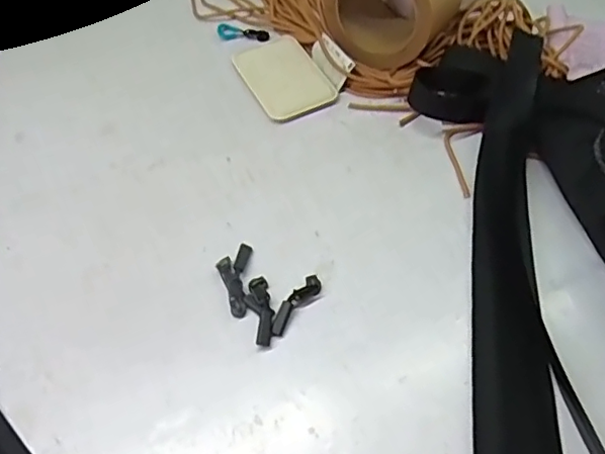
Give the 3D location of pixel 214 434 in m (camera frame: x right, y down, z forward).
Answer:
(-0.054, 0.128, 0.352)

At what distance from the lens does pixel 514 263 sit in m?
0.41

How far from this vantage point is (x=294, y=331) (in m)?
0.39

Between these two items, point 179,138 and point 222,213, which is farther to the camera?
point 179,138

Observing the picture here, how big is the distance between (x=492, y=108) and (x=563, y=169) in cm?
7.4

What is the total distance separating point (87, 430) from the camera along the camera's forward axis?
1.169 ft

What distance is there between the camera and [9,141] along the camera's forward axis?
506 mm

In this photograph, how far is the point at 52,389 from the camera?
14.65 inches

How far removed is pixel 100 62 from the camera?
560mm

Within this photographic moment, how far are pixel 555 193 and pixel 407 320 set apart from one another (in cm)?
16.1

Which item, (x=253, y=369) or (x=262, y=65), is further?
(x=262, y=65)

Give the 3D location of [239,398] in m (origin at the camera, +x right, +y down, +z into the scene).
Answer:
(-0.040, 0.109, 0.364)

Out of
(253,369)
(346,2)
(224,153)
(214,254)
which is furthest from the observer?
(346,2)

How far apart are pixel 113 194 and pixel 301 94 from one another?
0.19m

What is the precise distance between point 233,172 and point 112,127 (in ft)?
0.40

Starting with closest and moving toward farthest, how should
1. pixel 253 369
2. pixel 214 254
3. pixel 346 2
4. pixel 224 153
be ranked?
pixel 253 369, pixel 214 254, pixel 224 153, pixel 346 2

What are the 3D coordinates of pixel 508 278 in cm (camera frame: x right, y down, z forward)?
(14.5, 3.6, 40.5)

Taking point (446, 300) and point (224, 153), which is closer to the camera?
point (446, 300)

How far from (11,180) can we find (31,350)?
0.17 metres

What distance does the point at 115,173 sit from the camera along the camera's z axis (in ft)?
1.58

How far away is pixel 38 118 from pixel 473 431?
0.45m

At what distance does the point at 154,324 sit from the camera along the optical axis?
400 mm

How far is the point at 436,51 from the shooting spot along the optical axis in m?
0.51
